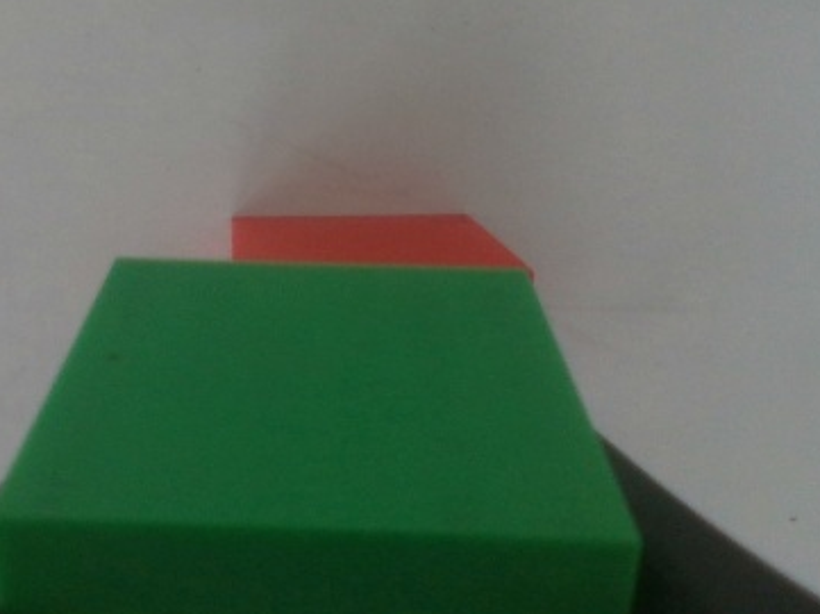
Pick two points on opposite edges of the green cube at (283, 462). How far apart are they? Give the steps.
True size: about 5.3 cm
Opposite edges: (17, 462), (605, 462)
Size in pixels = 605 - 17 = 588 px
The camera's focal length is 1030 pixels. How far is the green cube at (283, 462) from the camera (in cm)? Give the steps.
Distance from the camera = focal length * true size / size in pixels = 1030 * 5.3 / 588 = 9.3 cm
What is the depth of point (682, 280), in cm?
21.7
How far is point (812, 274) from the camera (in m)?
0.218
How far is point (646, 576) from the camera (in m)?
0.089
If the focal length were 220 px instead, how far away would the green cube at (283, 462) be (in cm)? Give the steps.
Distance from the camera = focal length * true size / size in pixels = 220 * 5.3 / 588 = 2.0 cm
